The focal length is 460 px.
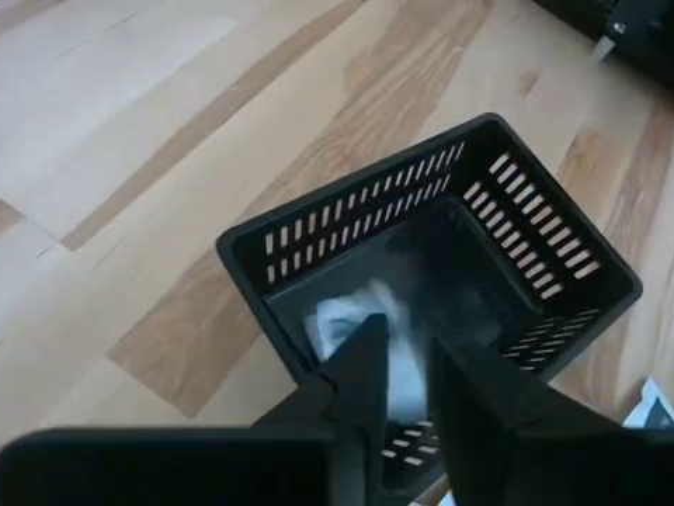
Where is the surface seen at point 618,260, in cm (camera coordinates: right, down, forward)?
(13.2, 0.4, 20.4)

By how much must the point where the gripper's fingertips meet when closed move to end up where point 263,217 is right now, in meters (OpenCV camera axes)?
(-0.045, -0.033, 0.071)

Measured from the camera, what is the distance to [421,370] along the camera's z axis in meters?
0.22

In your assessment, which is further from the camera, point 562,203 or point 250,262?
point 562,203

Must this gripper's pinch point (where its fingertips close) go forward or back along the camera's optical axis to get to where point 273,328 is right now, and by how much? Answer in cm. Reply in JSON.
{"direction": "forward", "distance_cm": 5.5}

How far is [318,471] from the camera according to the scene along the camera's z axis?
3.5cm

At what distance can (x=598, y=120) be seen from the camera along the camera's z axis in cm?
33.0

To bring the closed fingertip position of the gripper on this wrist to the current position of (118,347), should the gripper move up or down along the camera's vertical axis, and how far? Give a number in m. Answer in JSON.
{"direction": "down", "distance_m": 0.022}

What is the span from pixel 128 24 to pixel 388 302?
0.23 metres

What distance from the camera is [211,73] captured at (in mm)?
274

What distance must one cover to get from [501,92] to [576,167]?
0.248ft

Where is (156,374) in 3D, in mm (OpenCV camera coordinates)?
(-77, 52, 198)

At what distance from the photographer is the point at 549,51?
1.160 ft

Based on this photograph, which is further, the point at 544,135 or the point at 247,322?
the point at 544,135

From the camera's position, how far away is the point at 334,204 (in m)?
0.20

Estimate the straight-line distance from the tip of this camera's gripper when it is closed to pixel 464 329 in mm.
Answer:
135

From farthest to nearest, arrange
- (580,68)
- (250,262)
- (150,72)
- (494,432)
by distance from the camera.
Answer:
(580,68) → (150,72) → (250,262) → (494,432)

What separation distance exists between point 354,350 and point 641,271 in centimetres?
27.1

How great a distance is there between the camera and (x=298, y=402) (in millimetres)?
65

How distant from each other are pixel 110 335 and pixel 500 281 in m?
0.20

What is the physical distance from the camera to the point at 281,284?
22.0cm

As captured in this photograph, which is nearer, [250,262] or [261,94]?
[250,262]

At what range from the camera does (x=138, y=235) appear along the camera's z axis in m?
0.22

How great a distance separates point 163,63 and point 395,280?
0.18m

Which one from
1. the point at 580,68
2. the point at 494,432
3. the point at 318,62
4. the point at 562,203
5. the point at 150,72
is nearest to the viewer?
the point at 494,432

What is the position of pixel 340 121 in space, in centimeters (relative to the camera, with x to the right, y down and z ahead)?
(0.3, -8.0, 27.8)
